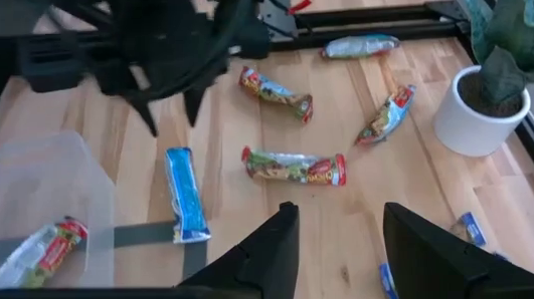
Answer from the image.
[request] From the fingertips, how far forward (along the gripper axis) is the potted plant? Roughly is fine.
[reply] about 20 cm
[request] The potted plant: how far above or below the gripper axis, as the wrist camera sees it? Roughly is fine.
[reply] 7 cm up
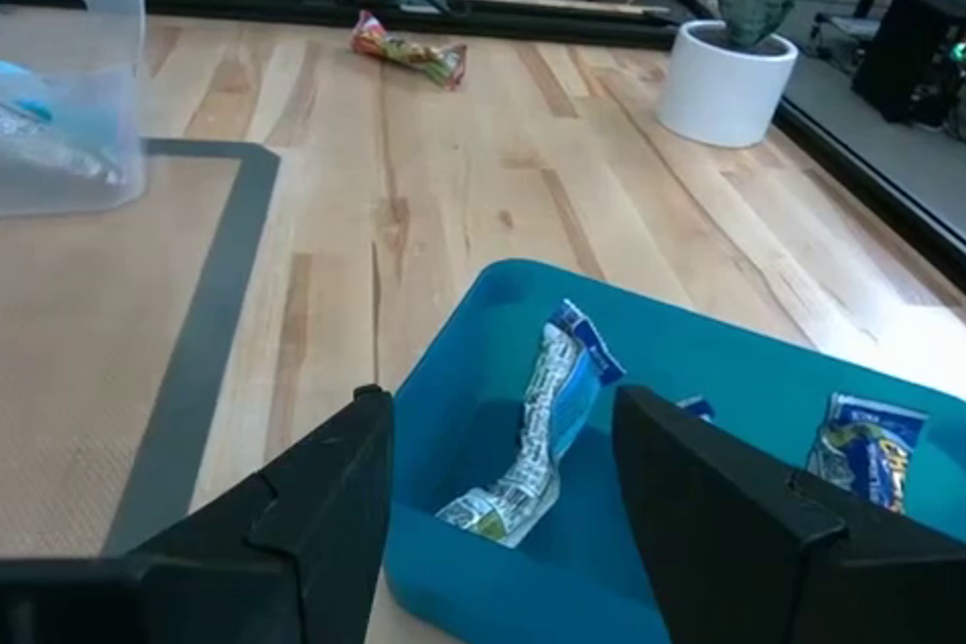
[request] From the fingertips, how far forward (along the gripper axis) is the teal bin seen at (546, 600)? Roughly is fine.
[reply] about 4 cm
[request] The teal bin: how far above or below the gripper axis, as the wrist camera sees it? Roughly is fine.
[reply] 8 cm down
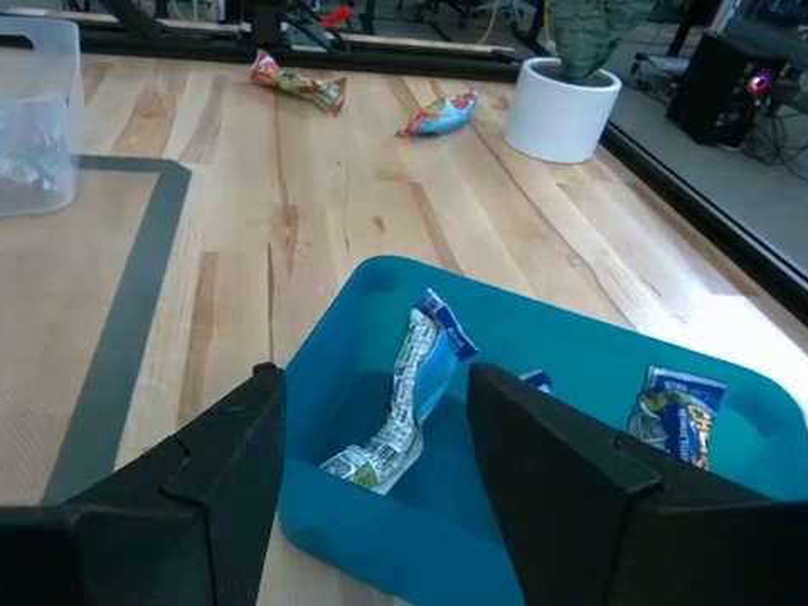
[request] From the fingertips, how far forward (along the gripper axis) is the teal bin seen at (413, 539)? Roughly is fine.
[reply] about 4 cm
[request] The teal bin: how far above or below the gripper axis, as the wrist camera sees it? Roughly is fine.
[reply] 8 cm down
